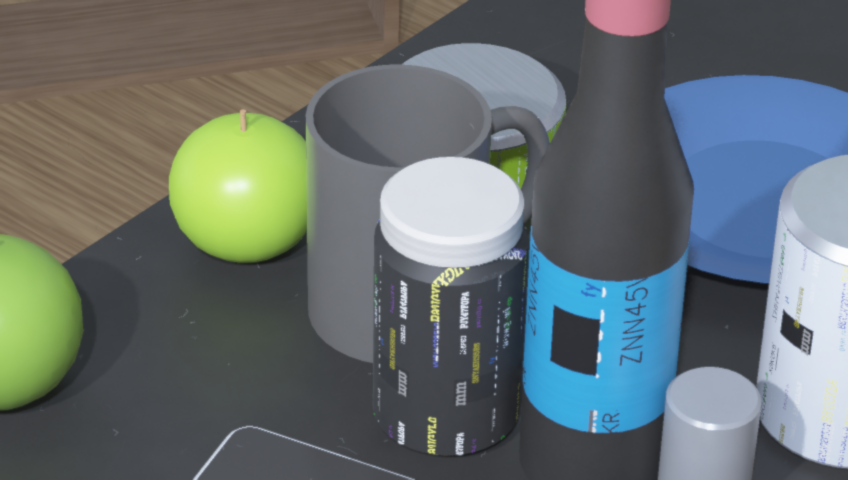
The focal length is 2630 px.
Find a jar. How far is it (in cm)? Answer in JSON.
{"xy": [449, 306], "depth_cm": 101.2}
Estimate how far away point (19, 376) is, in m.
1.050
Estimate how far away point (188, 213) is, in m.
1.136
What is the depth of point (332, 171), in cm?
106.3
